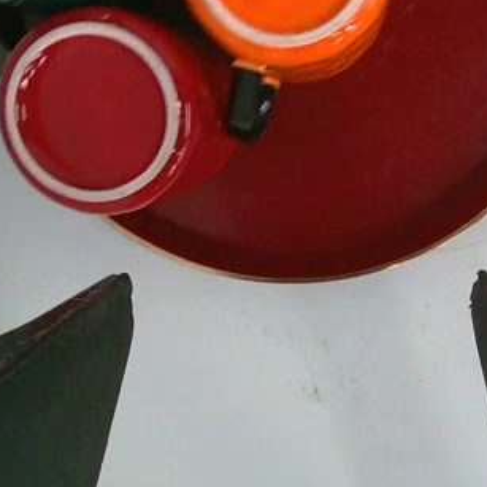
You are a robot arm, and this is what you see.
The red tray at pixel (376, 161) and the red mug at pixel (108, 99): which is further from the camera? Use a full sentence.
Given the red tray at pixel (376, 161) and the red mug at pixel (108, 99), the farther one from the lens is the red tray.
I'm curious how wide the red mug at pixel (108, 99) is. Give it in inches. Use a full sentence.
Side to side, the width of the red mug at pixel (108, 99) is about 3.4 in.
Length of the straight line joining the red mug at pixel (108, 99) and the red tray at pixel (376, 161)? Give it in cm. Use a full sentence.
A string stretched from the red mug at pixel (108, 99) to the red tray at pixel (376, 161) would measure 14.0 cm.
